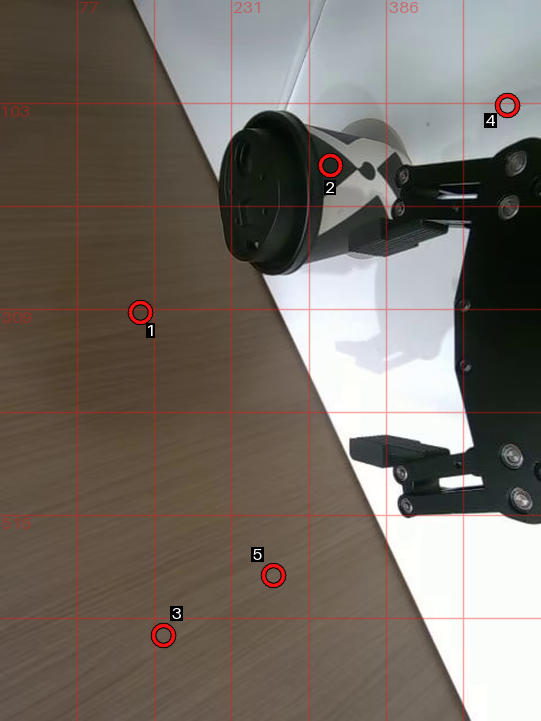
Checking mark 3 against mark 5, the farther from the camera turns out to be mark 5.
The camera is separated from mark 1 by 15.5 inches.
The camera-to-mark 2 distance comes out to 9.1 inches.
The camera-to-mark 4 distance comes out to 8.4 inches.
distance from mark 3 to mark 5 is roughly 3.4 inches
